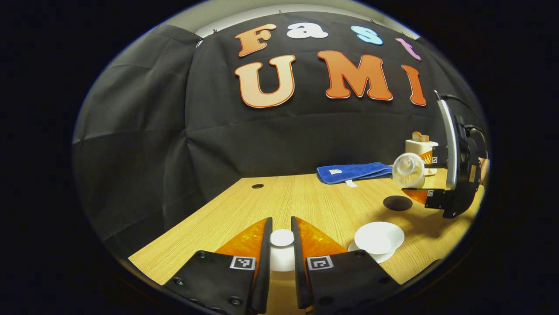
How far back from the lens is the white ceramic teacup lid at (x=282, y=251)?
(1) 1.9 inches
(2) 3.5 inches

2

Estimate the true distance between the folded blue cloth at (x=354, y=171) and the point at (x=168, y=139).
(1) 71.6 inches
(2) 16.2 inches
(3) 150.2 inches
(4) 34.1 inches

4

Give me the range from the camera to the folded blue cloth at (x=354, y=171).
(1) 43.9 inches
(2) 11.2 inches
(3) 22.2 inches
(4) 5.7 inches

3

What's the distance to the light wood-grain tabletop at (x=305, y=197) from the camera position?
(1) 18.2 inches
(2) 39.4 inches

1

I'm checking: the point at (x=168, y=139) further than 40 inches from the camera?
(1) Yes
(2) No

2

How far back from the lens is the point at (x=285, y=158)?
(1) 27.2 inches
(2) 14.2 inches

1

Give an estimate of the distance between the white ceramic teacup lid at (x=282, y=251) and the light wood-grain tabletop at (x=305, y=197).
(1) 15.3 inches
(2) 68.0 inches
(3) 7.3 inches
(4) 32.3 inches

1

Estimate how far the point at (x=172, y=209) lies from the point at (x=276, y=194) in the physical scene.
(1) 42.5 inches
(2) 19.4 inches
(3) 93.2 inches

2

